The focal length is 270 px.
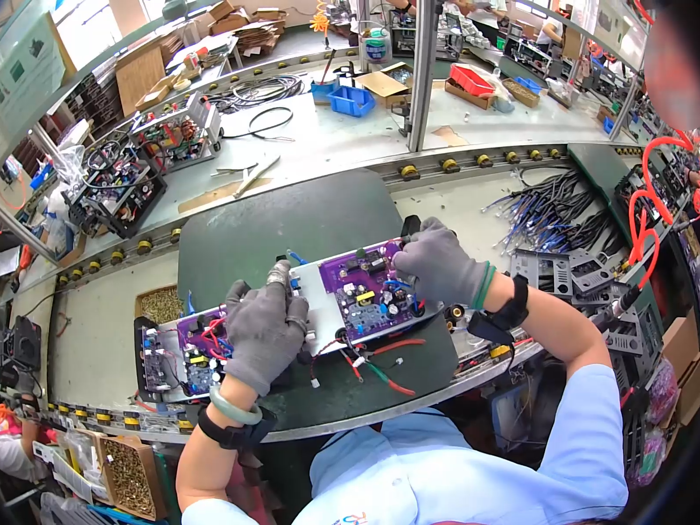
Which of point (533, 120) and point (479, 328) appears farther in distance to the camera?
point (533, 120)

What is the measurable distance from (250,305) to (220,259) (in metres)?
0.369

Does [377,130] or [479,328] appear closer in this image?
[479,328]

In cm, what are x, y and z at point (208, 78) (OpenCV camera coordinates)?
(-88.1, -119.2, 124.5)

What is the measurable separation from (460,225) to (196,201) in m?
0.791

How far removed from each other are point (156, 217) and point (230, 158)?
0.320 meters

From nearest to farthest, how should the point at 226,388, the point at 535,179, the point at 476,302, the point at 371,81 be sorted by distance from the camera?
the point at 226,388, the point at 476,302, the point at 535,179, the point at 371,81

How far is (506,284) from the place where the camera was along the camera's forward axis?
0.950 feet

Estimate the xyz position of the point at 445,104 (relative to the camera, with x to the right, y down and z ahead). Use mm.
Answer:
(397, -626, 891)

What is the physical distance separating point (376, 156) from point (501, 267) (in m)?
0.483

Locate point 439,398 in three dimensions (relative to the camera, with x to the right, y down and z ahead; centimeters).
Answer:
(18.0, 26.5, 45.7)

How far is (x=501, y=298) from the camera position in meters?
0.286

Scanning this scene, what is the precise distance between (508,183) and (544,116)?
616 mm

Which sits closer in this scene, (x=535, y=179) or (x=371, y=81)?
(x=535, y=179)

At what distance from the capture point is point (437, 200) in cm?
77.0

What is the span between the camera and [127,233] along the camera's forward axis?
2.071 feet

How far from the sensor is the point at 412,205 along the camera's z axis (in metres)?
0.765

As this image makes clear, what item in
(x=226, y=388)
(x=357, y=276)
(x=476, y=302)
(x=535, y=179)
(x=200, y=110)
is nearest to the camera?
(x=226, y=388)

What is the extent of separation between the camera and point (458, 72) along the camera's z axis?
0.876 meters

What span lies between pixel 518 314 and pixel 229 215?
697 mm

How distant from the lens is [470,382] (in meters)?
0.458

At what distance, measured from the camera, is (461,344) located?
0.569 m

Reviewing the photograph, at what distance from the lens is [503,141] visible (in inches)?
31.42
